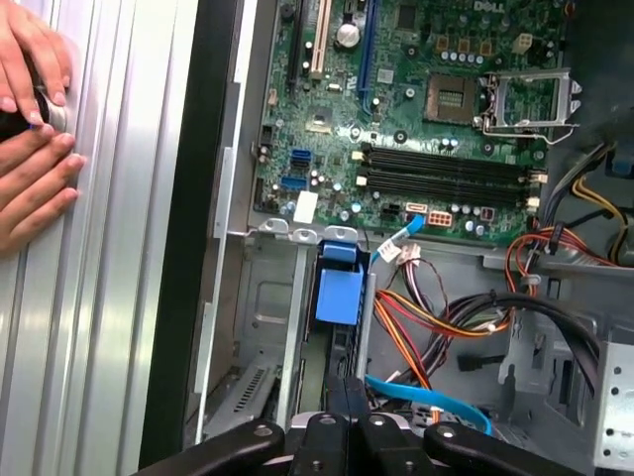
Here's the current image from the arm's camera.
how about point column 281, row 291, is it farther than 82 cm from the camera
Yes or no?
No.

Would you say point column 79, row 391 or point column 447, row 308 is farther from the camera?
It's point column 79, row 391.

Find the depth of point column 282, row 95. Answer in cm. A rough figure will do.
34 cm or so.

